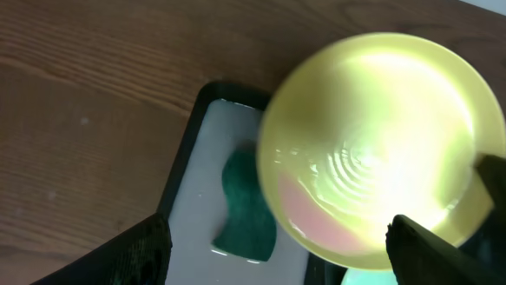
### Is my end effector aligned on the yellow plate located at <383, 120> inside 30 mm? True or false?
false

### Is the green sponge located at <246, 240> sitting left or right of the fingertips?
left

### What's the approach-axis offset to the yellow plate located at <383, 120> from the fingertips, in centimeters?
about 13.2 cm

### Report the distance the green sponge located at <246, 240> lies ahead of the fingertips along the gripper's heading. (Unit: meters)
about 0.151 m

